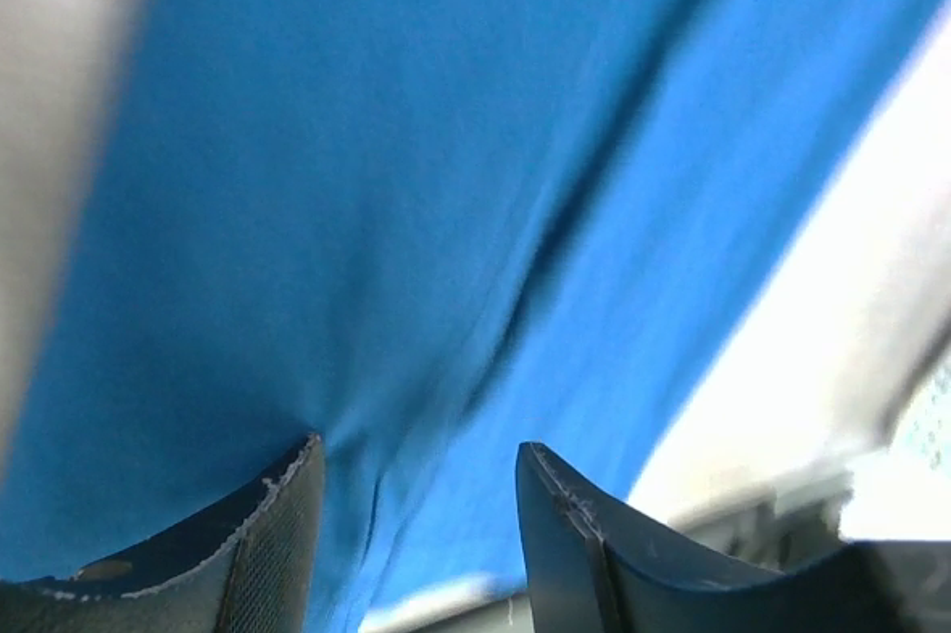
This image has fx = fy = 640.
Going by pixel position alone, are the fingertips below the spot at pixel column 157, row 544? No.
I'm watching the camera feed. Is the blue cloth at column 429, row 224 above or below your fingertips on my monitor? The blue cloth at column 429, row 224 appears above the fingertips in the picture.
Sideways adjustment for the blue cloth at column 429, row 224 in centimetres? From here, 0.2 cm right.
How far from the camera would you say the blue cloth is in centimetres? 13.5 cm or so.
